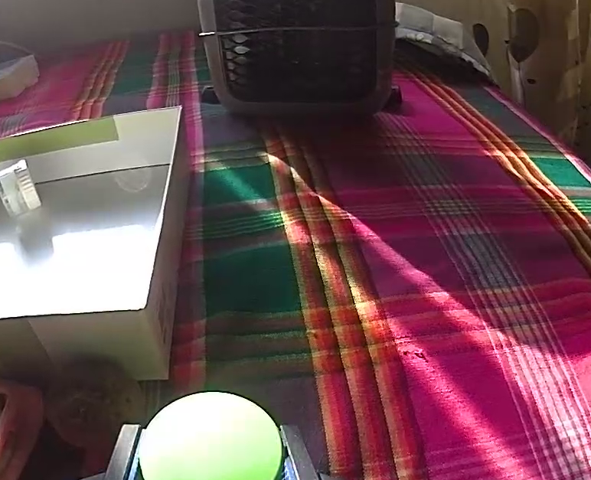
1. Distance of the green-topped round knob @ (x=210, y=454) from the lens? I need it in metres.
0.096 m
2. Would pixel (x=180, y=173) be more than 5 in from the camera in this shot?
yes
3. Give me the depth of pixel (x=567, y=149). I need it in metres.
0.300 m
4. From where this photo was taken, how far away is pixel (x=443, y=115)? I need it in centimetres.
32.5 cm
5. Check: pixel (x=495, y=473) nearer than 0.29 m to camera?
yes
